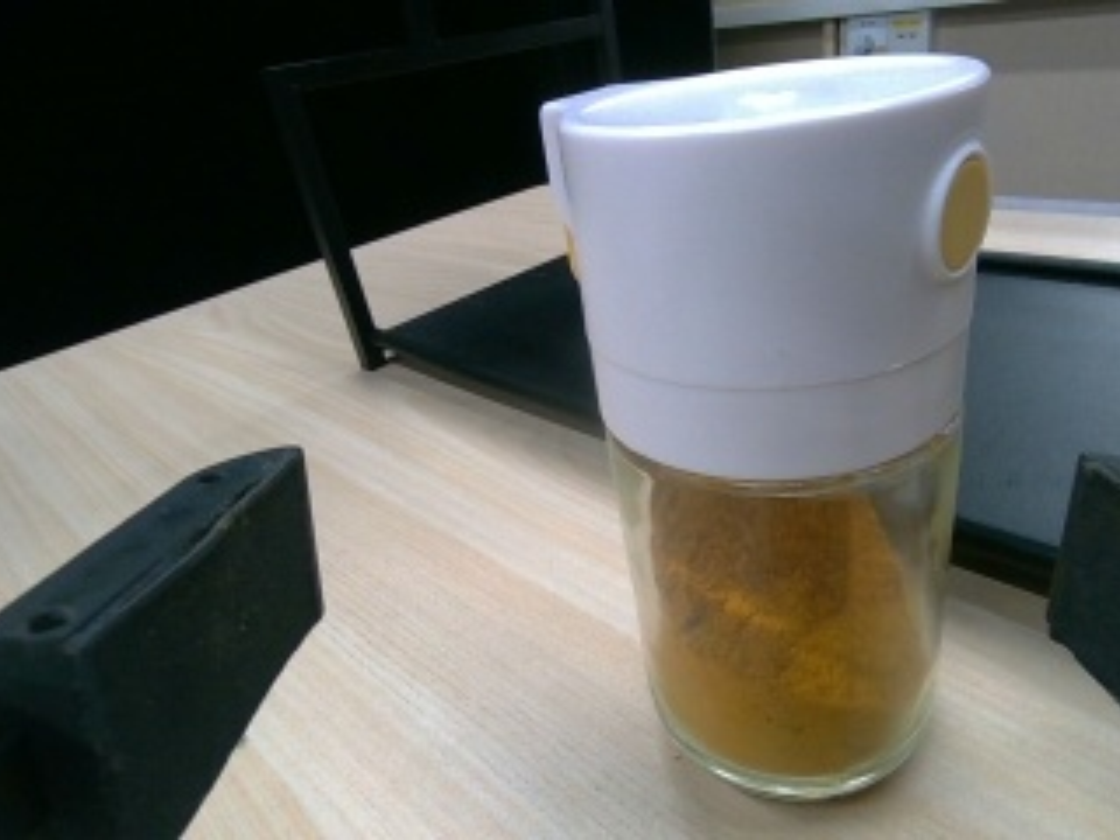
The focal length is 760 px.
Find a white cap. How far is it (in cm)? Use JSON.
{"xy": [771, 190], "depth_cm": 8.9}
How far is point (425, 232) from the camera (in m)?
0.592
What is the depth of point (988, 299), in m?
0.323
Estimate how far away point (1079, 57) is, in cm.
134.9
